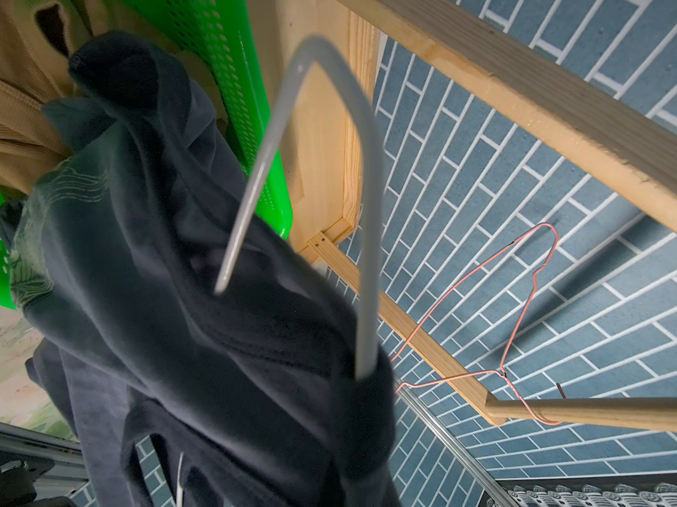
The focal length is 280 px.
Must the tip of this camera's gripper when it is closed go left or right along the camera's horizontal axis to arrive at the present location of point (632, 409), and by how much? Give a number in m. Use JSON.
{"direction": "right", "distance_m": 0.295}

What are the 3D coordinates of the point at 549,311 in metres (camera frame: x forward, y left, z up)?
(0.498, -0.392, -0.101)

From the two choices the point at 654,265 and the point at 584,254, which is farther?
the point at 584,254

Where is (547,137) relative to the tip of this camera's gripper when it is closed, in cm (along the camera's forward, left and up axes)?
(8.1, -12.4, 12.4)

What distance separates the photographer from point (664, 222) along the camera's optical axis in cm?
14.9

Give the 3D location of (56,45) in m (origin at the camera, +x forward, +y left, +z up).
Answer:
(0.223, 0.196, 0.137)

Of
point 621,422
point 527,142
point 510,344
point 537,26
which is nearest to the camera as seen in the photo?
point 621,422

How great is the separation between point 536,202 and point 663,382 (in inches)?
13.22

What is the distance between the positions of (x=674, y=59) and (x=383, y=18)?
0.337 meters

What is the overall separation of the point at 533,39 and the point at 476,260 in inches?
13.36

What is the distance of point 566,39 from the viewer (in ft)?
1.151

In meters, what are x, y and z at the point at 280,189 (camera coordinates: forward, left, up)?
(0.384, 0.075, 0.077)

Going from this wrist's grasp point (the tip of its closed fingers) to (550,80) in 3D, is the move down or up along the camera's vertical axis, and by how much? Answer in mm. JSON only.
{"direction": "up", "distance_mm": 158}

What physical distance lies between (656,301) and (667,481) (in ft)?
1.219

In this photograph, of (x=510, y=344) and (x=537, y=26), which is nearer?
(x=537, y=26)

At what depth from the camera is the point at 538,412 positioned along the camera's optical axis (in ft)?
1.304

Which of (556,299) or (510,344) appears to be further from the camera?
(510,344)

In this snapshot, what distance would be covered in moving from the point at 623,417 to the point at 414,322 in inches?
15.54

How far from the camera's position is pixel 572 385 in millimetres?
522

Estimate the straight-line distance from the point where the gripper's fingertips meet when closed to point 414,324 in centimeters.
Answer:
58.6

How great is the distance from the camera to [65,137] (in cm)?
22.6

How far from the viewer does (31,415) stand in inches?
17.94

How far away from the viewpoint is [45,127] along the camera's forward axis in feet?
0.786

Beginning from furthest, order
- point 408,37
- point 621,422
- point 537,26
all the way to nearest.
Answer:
point 537,26 > point 621,422 > point 408,37

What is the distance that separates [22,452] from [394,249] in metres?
0.775

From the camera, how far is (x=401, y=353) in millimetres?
898

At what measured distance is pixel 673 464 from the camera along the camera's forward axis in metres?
0.443
